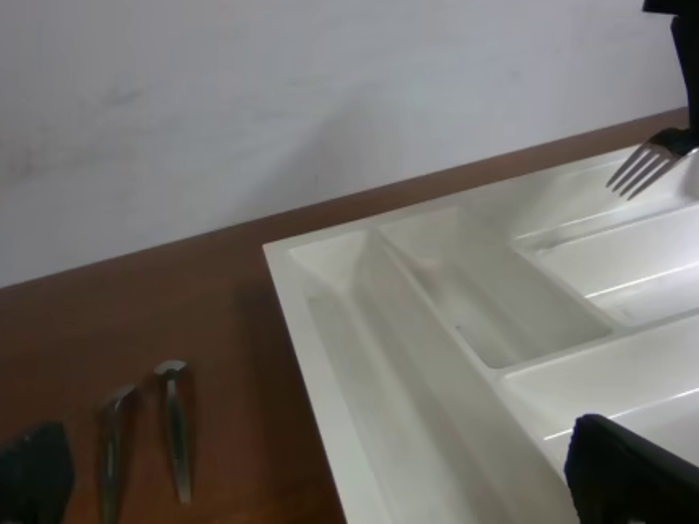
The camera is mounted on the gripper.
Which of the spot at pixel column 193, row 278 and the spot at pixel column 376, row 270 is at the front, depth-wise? The spot at pixel column 376, row 270 is nearer.
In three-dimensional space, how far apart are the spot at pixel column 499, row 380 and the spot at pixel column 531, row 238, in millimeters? Approximately 237 millimetres.
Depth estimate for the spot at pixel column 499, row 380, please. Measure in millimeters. Maybe 279 millimetres.
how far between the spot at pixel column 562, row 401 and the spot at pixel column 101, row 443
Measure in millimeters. Roughly 292 millimetres.
